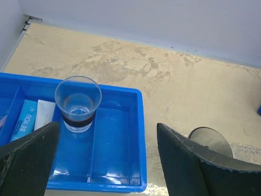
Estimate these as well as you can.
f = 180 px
In which direction and by how much should the end effector translate sideways to align with the blue toothpaste at 24,124? Answer: Left 7 inches
How far away from the fingertips is the blue compartment bin at 119,138? Answer: Approximately 10 inches
How far forward until the jaws are level with the blue toothpaste at 24,124? Answer: Approximately 5 inches
